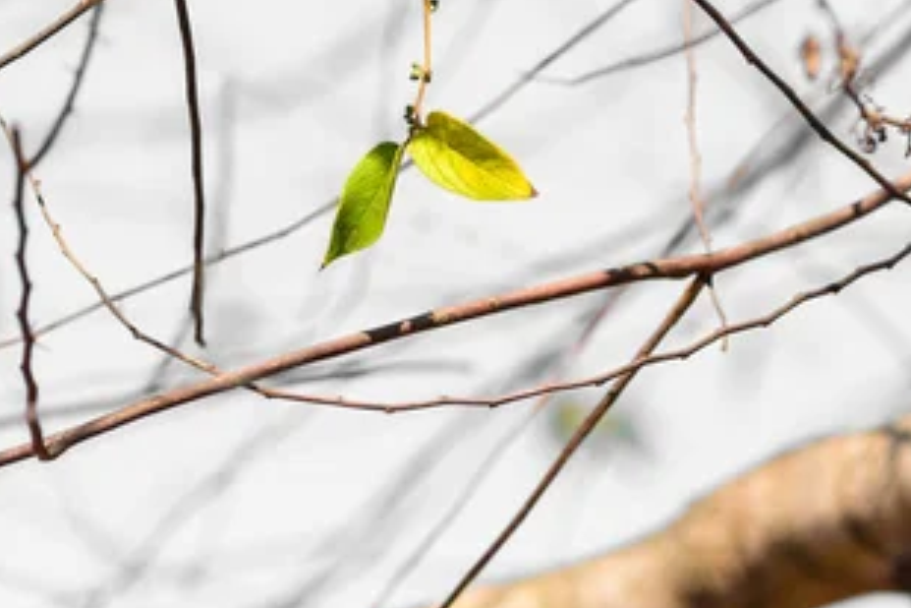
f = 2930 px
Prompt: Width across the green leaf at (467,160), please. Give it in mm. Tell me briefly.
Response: The physical width of the green leaf at (467,160) comes out to 22 millimetres.

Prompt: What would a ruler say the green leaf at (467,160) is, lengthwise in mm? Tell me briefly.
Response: The real-world length of the green leaf at (467,160) comes to approximately 48 millimetres.

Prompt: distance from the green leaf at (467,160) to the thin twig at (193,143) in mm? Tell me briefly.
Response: Straight-line distance, the green leaf at (467,160) to the thin twig at (193,143): 97 millimetres.

